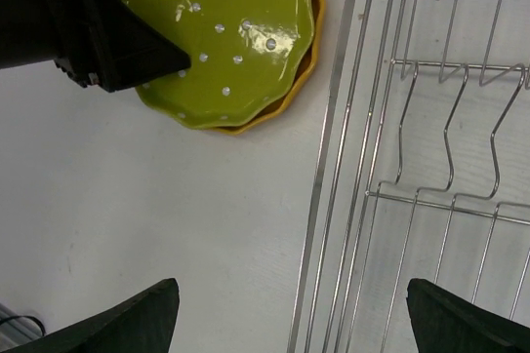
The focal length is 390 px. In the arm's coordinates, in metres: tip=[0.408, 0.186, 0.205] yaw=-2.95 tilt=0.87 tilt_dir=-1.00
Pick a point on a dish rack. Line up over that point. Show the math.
Dish rack: at (459, 180)
Spot straight below the gripper: (388, 242)
Error right in the picture ≈ 0.058 m
Error up in the picture ≈ 0.053 m
Picture right, in the arm's axes = (cos(yaw), sin(yaw)) = (cos(-2.95), sin(-2.95)) = (-0.982, -0.190)
Picture up, in the arm's axes = (-sin(yaw), cos(yaw)) = (0.190, -0.982)
Move = error right × picture right + error up × picture up = 0.058 × (-0.982, -0.190) + 0.053 × (0.190, -0.982) = (-0.047, -0.063) m
Target = tip + move = (0.408, 0.186) + (-0.047, -0.063) = (0.361, 0.123) m
Length of the move = √((-0.047)² + (-0.063)²) = 0.079 m
Lined up already (within 0.02 m)? 0.079 ≥ 0.02, so no
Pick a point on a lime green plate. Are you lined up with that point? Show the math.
Lime green plate: at (246, 41)
Spot straight below the gripper: (388, 242)
Error right in the picture ≈ -0.120 m
Error up in the picture ≈ 0.183 m
Picture right, in the arm's axes = (cos(yaw), sin(yaw)) = (cos(-2.95), sin(-2.95)) = (-0.982, -0.190)
Picture up, in the arm's axes = (-sin(yaw), cos(yaw)) = (0.190, -0.982)
Move = error right × picture right + error up × picture up = -0.120 × (-0.982, -0.190) + 0.183 × (0.190, -0.982) = (0.153, -0.157) m
Target = tip + move = (0.408, 0.186) + (0.153, -0.157) = (0.561, 0.029) m
Length of the move = √(0.153² + (-0.157)²) = 0.219 m
Lined up (within 0.02 m)? 0.219 ≥ 0.02, so no
